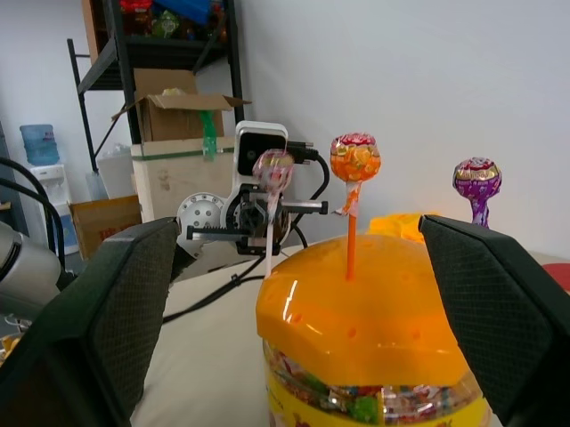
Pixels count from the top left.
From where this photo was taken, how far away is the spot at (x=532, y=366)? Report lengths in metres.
It's about 0.059 metres away.
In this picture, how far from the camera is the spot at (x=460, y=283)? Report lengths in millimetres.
It's roughly 81 millimetres from the lens.
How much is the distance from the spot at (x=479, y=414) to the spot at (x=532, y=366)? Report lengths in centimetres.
They're about 14.9 centimetres apart.
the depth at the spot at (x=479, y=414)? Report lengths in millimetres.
The camera is 174 millimetres from the spot at (x=479, y=414).
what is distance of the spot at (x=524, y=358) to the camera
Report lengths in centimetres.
It's 6.1 centimetres away.
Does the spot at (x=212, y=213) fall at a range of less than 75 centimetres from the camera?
yes
